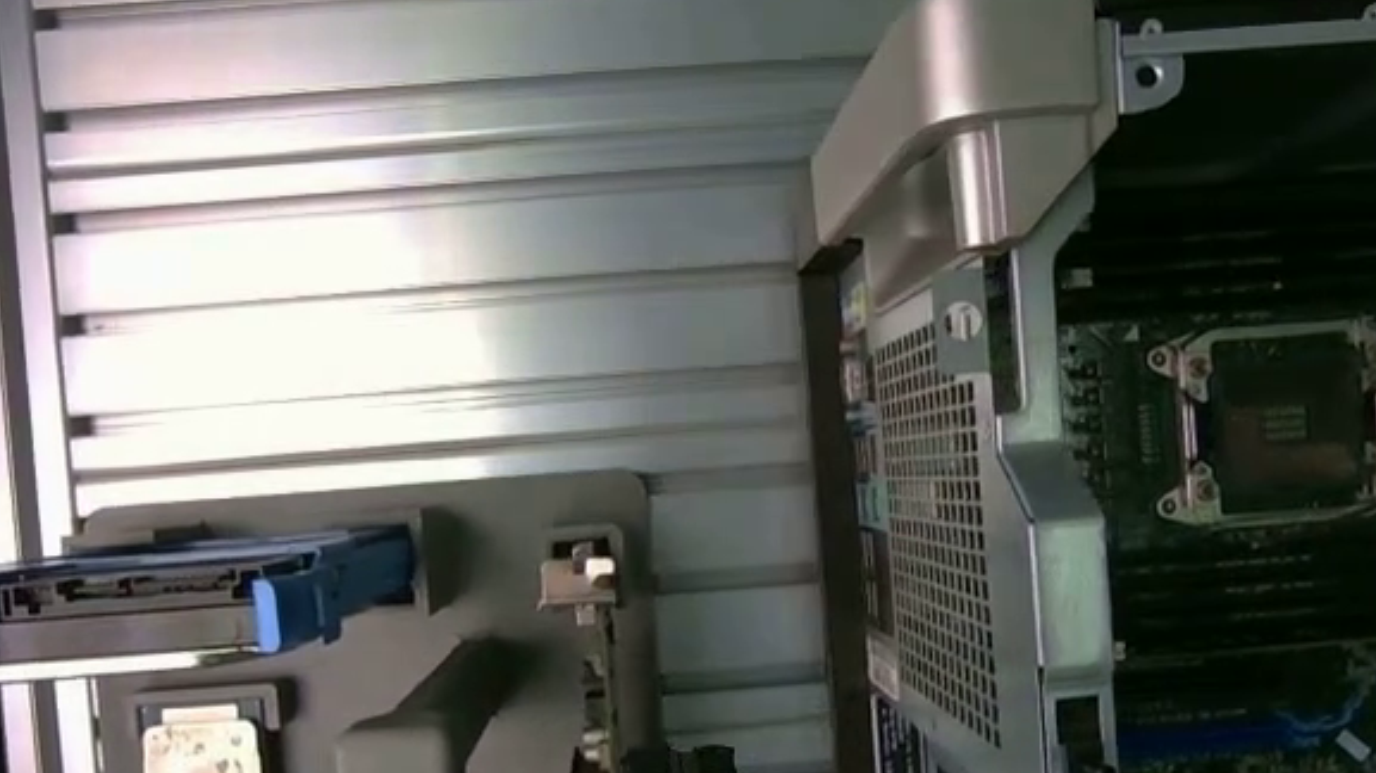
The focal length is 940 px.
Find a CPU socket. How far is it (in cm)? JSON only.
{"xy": [1286, 406], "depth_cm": 35.4}
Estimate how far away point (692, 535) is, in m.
0.372
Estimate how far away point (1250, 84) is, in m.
0.231
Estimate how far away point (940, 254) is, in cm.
24.7
